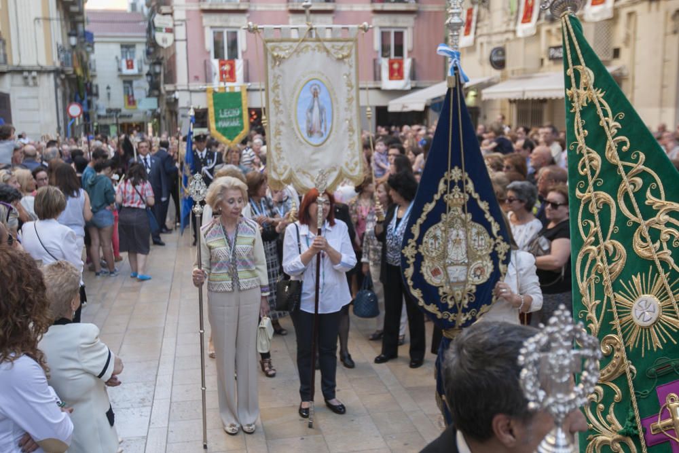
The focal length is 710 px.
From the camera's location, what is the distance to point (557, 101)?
830 inches

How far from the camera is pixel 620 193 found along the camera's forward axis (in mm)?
3252

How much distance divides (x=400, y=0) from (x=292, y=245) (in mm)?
28353

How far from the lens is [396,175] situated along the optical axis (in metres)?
6.56

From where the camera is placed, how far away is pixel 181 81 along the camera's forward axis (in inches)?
1244

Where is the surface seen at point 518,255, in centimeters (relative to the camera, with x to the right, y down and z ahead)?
(117, 19, 466)

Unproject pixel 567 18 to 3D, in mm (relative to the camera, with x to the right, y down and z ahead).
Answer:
(1115, -1014, 3473)

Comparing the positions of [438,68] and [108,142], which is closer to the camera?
[108,142]

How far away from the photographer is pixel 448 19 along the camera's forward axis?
4.45m

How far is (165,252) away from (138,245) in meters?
2.24

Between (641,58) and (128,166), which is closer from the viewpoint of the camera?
(128,166)

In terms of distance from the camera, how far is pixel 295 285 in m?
5.50

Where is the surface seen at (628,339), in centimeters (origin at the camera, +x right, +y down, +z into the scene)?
(127, 50, 313)

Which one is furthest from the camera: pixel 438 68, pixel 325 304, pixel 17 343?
pixel 438 68

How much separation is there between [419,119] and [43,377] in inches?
1259

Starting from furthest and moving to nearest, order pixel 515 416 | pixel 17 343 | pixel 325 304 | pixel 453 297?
pixel 325 304 > pixel 453 297 > pixel 17 343 > pixel 515 416

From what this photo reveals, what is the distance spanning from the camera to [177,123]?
3528 centimetres

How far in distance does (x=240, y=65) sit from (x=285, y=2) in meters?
3.58

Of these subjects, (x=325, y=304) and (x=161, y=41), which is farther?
(x=161, y=41)

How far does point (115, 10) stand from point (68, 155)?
2121 inches

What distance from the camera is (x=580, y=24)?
11.7 ft

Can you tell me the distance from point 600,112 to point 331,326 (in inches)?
117

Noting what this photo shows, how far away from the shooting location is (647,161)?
10.4 ft
